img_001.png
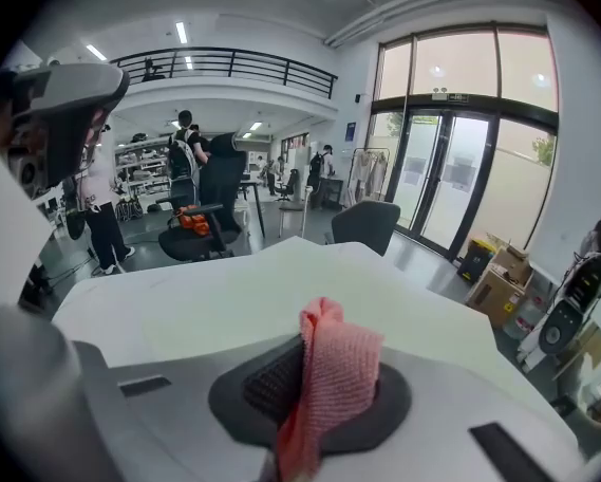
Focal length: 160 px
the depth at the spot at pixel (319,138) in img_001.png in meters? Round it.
4.4

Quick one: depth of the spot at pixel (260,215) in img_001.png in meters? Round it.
2.1

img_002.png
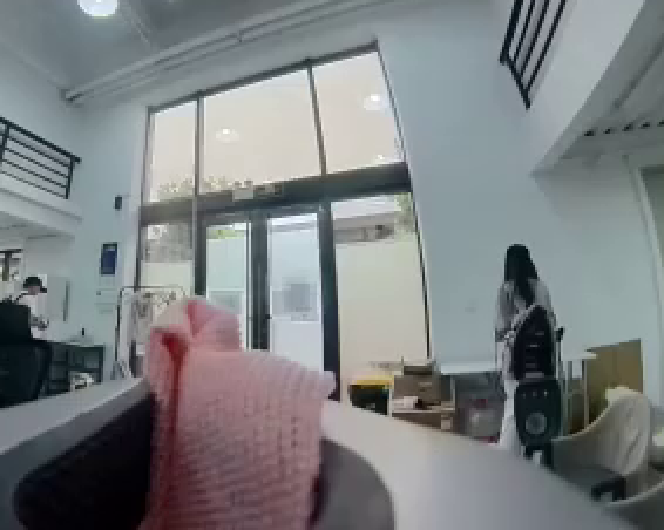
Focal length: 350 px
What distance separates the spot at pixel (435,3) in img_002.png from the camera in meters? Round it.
4.0

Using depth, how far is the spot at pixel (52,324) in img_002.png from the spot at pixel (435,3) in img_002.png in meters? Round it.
6.7

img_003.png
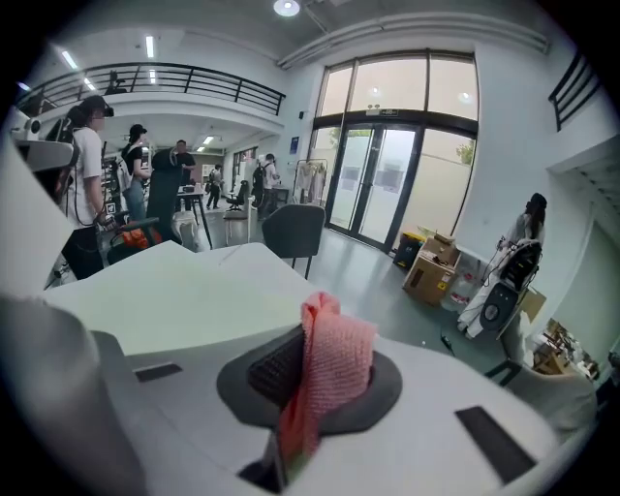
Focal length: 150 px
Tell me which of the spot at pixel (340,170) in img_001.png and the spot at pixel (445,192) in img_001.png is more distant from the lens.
spot at pixel (340,170) in img_001.png

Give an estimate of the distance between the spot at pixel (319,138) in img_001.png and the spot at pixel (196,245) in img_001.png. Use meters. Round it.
4.8

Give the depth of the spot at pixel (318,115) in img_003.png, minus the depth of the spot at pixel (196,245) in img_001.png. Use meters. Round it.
1.9

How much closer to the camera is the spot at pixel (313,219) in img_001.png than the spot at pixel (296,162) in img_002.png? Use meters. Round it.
1.1

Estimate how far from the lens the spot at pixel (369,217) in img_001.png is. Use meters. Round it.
0.9

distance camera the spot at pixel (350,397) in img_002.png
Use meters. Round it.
3.5

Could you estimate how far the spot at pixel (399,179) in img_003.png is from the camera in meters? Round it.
2.3

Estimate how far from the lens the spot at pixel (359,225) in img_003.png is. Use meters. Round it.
3.0

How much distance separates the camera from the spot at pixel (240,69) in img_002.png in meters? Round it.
4.3

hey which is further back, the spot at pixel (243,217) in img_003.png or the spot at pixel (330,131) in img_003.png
spot at pixel (330,131) in img_003.png

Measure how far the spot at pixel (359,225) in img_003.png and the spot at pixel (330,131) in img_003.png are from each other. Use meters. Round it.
2.4

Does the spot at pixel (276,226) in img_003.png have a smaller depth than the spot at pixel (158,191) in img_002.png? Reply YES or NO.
YES.

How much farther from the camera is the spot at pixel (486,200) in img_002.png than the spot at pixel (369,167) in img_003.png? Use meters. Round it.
1.1

